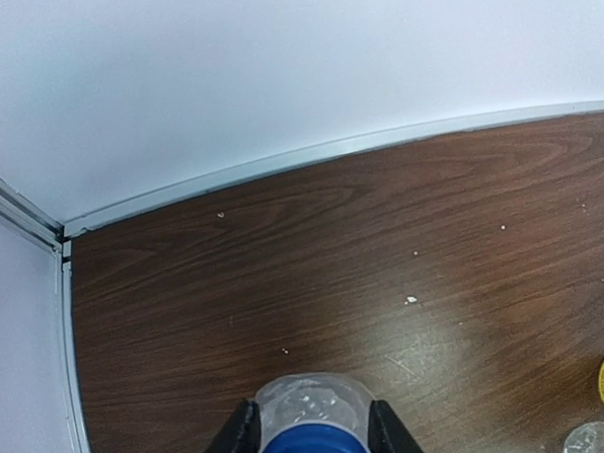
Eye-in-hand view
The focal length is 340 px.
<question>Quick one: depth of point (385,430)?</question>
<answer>Approximately 71 millimetres.</answer>
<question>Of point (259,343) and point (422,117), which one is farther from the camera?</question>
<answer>Probably point (422,117).</answer>
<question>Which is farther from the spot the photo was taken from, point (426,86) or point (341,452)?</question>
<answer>Point (426,86) lies farther out.</answer>
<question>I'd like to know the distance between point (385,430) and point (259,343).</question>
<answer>I'd say 242 millimetres.</answer>
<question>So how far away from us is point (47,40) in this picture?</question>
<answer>187 millimetres from the camera.</answer>
